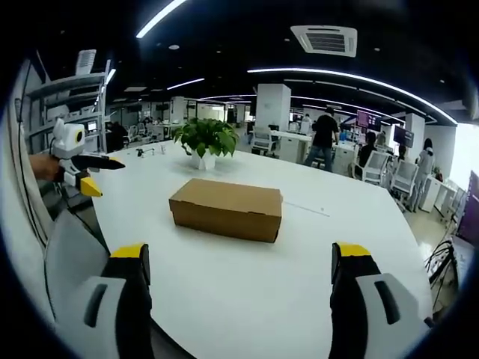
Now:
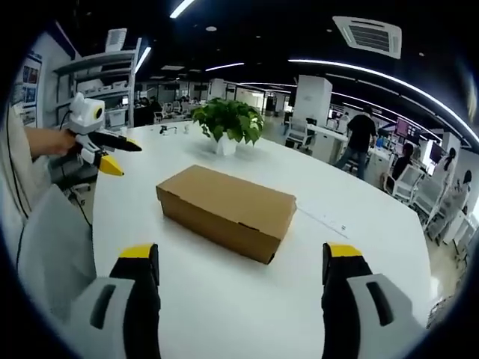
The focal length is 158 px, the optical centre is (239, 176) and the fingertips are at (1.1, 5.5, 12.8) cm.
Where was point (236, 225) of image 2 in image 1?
[246, 214]
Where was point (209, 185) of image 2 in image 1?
[213, 192]
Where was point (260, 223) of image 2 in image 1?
[263, 210]
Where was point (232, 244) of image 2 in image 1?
[241, 233]
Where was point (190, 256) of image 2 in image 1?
[206, 250]
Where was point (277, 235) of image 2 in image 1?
[278, 214]
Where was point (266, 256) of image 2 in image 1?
[271, 235]
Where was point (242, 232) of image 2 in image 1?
[250, 220]
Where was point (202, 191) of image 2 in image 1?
[210, 196]
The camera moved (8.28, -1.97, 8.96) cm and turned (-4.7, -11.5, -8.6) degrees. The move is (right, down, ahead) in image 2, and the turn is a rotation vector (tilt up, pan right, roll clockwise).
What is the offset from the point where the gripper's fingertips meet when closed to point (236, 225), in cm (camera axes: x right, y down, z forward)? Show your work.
In image 1: (246, 214)
Lens distortion: small
With the camera's turn undone = (246, 214) rotated by (4.7, 11.5, 8.6) degrees = (273, 204)
Parallax in x = 273 - 236 = 37 px
Pixels from centre = 273 - 239 = 34 px
Depth = (focal length * move right - pixels from centre * move ahead) / parallax = (158 * 8.28 - 34 * 8.96) / 37 = (1308.24 - 304.64) / 37 = 1003.6 / 37 = 27.1 cm
Right of the camera: about -0.5 cm
Down from the camera: about 8.7 cm
From the fingertips = (right, down, depth) - fingertips = (-0.5, 8.7, 27.1) - (1.1, 5.5, 12.8) = (-1.6, 3.2, 14.3) cm
Between the fingers? no
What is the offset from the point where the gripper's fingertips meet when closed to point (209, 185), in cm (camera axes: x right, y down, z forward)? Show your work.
In image 1: (213, 192)
Lens distortion: small
With the camera's turn undone = (213, 192) rotated by (4.7, 11.5, 8.6) degrees = (244, 177)
Parallax in x = 244 - 209 = 35 px
Pixels from centre = 244 - 239 = 5 px
Depth = (focal length * move right - pixels from centre * move ahead) / parallax = (158 * 8.28 - 5 * 8.96) / 35 = (1308.24 - 44.8) / 35 = 1263.44 / 35 = 36.1 cm
Right of the camera: about -7.2 cm
Down from the camera: about 2.2 cm
From the fingertips = (right, down, depth) - fingertips = (-7.2, 2.2, 36.1) - (1.1, 5.5, 12.8) = (-8.3, -3.3, 23.3) cm
Between the fingers? no
